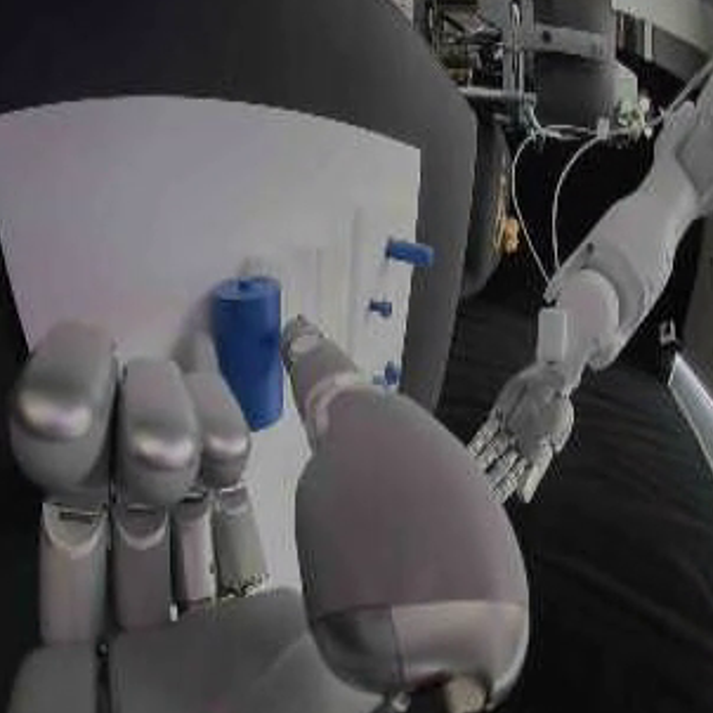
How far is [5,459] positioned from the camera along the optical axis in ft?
0.22

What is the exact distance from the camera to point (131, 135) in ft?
0.30

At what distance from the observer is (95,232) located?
0.09 meters

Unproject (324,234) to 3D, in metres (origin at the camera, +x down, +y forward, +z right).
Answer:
(-0.067, 0.216, -0.020)

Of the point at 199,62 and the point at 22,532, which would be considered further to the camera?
the point at 199,62

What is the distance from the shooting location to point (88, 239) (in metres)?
0.09

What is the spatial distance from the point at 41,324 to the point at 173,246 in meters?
0.06

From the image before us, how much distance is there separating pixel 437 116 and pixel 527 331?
7.750 ft

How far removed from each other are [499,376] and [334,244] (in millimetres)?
1820

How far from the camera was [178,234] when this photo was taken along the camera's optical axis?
0.12 meters

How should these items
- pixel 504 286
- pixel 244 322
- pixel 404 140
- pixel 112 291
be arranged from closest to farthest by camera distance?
1. pixel 112 291
2. pixel 244 322
3. pixel 404 140
4. pixel 504 286

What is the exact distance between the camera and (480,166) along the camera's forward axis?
52.55 inches

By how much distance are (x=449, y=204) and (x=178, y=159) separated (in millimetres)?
495

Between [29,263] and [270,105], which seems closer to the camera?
[29,263]

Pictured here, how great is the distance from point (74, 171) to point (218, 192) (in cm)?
6.7

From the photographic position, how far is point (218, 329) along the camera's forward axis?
0.13 meters

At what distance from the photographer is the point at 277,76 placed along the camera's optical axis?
0.15m

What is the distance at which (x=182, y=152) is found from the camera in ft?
0.37

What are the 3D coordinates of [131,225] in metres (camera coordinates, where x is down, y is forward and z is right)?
(-0.045, 0.100, -0.084)

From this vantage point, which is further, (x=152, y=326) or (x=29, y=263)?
(x=152, y=326)

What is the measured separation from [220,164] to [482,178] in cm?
147.9

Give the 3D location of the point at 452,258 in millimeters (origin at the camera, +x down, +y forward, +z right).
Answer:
(-154, 622, 191)

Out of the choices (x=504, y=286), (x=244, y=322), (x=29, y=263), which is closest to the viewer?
(x=29, y=263)
